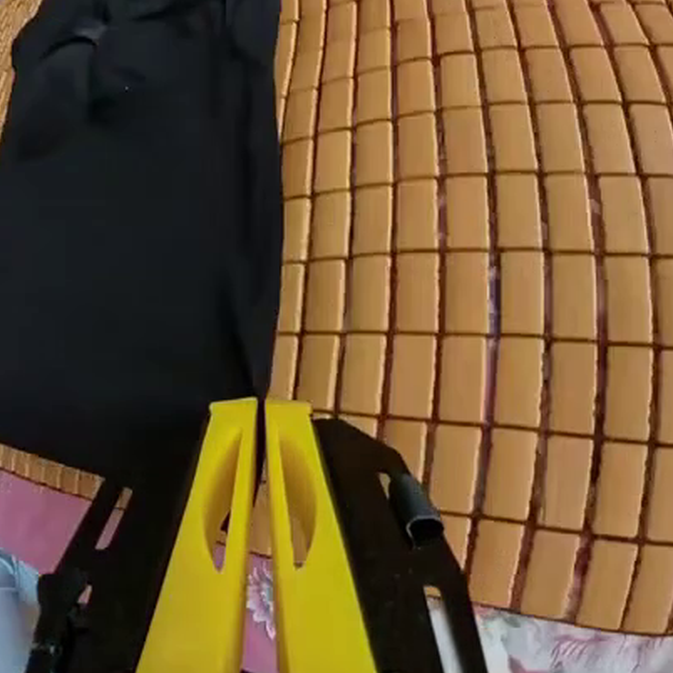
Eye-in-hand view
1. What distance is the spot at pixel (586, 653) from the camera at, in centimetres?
Roughly 16.4 centimetres.
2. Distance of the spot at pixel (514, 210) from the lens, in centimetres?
Roughly 21.2 centimetres.
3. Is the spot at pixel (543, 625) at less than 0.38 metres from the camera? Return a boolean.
True
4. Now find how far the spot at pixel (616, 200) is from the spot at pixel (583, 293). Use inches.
Roughly 1.9 inches.
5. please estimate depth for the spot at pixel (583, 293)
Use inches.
Roughly 7.7 inches.
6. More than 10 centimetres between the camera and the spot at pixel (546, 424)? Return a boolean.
True
